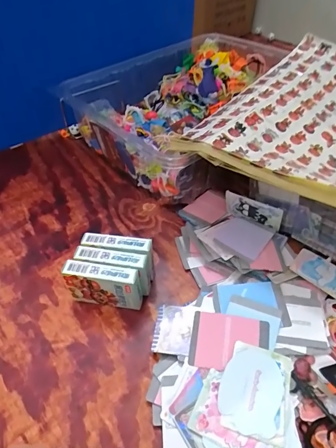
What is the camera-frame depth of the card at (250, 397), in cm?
34.8
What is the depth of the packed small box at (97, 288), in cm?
42.3
